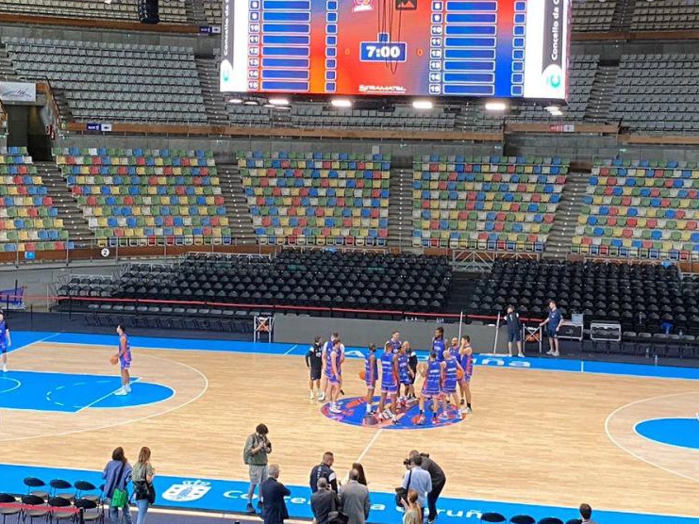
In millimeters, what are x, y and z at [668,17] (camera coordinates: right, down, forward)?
(12824, -9851, 45326)

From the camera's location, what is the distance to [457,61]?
23.7 m

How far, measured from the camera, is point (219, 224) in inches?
1659

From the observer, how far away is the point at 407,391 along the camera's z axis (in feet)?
77.5

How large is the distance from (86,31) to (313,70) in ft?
78.8

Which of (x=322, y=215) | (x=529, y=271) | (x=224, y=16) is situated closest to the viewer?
(x=224, y=16)

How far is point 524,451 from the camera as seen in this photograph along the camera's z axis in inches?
820

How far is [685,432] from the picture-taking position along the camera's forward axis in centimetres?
2246

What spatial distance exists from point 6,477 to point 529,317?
56.9ft

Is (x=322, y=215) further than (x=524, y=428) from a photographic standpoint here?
Yes

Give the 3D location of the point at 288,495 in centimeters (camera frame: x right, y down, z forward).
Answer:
(-81, 306, 1513)

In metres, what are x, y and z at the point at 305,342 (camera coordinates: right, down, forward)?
(-1.26, 2.28, 32.56)

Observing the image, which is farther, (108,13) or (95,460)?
(108,13)

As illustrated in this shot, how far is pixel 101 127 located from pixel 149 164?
7.52ft

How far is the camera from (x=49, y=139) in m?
43.3

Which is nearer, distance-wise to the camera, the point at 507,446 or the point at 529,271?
the point at 507,446

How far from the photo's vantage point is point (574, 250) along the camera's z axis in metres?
39.8

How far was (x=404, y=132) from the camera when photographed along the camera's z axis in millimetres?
43527

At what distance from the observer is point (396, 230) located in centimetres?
4202

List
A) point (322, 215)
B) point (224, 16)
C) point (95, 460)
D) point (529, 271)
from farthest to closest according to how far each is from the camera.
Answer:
point (322, 215) > point (529, 271) > point (224, 16) > point (95, 460)

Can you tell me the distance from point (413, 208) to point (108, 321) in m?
13.1

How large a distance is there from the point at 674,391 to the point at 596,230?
47.8 ft

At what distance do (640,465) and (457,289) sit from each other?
53.1 ft
